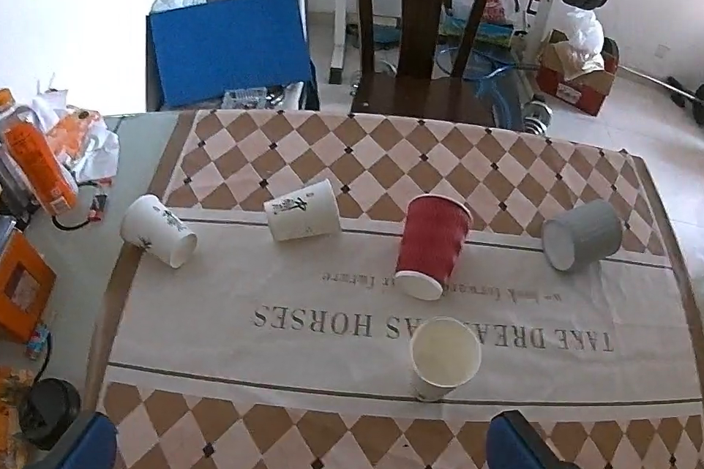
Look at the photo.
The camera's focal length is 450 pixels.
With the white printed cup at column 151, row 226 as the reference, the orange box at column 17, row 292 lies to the left in the picture.
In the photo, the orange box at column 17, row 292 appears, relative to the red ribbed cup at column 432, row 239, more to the left.
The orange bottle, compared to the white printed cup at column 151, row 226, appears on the left side in the image.
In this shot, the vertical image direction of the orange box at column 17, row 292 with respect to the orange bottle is down.
